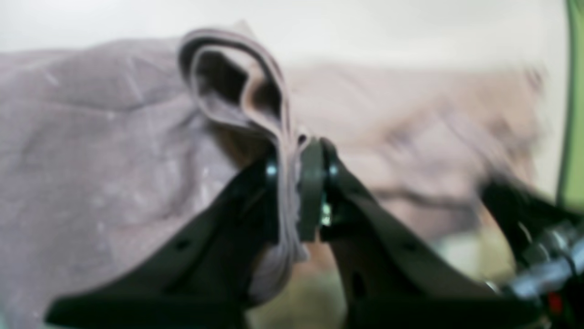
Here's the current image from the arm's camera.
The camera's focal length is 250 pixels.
Query: What's the as-the-crow-flies distance from the spot at pixel column 423, row 63 to the spot at pixel column 430, row 21, in mm? Roughly is fine.
Result: 40 mm
Query: What's the distance from my viewpoint to the spot at pixel column 397, row 236, in mm? Roughly is fine.
Result: 66 mm
Query: I want the one farther from the camera, the spot at pixel column 430, row 21 or the spot at pixel column 375, row 261.
Result: the spot at pixel column 430, row 21
Query: The spot at pixel column 33, row 41 vs the spot at pixel column 423, row 63: is the first one nearer the camera?
Result: yes
Query: How long would a straight line from the spot at pixel column 375, row 261 to the spot at pixel column 374, row 217 be, in mm? Roughly is fine.
Result: 12 mm
Query: quick check: the spot at pixel column 374, row 217 or the spot at pixel column 371, row 54 closer to cam?
Result: the spot at pixel column 374, row 217
